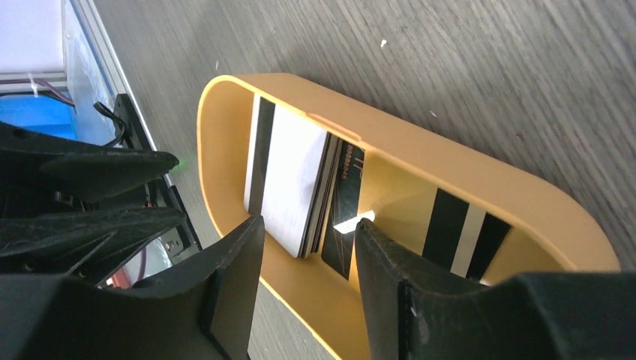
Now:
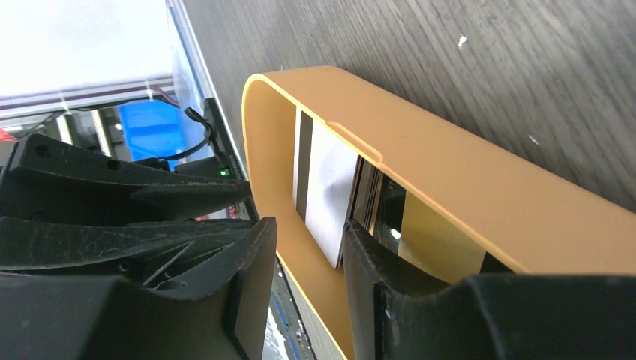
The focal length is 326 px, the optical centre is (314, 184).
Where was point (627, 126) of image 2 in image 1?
[485, 101]
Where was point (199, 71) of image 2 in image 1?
[108, 65]
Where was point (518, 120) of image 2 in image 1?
[423, 100]
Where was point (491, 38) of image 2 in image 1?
[404, 42]
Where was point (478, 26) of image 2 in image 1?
[395, 33]
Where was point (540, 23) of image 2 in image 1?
[435, 33]
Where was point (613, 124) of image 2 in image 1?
[478, 100]
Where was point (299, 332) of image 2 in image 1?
hidden
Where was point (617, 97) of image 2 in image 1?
[479, 83]
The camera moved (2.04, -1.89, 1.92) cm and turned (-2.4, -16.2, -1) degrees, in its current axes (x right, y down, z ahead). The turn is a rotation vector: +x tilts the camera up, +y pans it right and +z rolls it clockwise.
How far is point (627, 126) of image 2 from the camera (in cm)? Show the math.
Same point in image 1: (485, 101)
Lens distortion: small
Without the rotation = (485, 101) rotated by (2.4, 16.2, 1) degrees = (633, 70)
Shift in y = 70 - 126 = -56 px
Pixels from centre = 70 - 184 = -114 px
Depth = (focal length * move down - pixels from centre * move ahead) / shift = (326 * (-1.89) - (-114) * 1.92) / (-56) = (-616.14 - (-218.88)) / (-56) = -397.26 / (-56) = 7.1 cm
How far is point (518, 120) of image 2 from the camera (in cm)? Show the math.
Same point in image 1: (423, 100)
Lens distortion: small
Without the rotation = (423, 100) rotated by (2.4, 16.2, 1) degrees = (544, 74)
Shift in y = 74 - 120 = -46 px
Pixels from centre = 74 - 184 = -110 px
Depth = (focal length * move down - pixels from centre * move ahead) / shift = (326 * (-1.89) - (-110) * 1.92) / (-46) = (-616.14 - (-211.2)) / (-46) = -404.94 / (-46) = 8.8 cm
